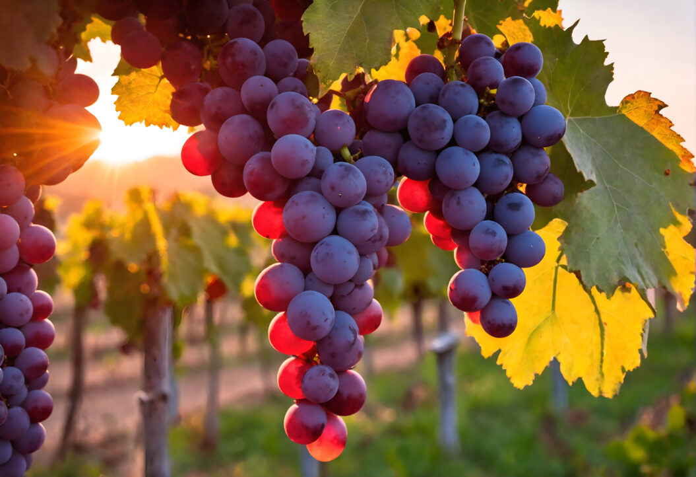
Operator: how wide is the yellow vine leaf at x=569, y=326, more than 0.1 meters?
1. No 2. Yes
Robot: 1. No
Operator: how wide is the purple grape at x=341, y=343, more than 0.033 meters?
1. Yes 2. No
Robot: 2. No
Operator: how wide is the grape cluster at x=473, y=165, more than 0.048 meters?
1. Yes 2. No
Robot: 1. Yes
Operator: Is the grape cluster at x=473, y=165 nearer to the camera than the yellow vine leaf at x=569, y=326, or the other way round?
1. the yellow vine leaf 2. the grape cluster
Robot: 2. the grape cluster
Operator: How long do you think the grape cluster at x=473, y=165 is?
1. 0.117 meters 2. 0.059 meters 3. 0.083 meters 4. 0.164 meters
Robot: 1. 0.117 meters
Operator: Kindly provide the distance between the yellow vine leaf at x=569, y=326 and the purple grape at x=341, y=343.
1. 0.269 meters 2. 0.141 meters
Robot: 2. 0.141 meters
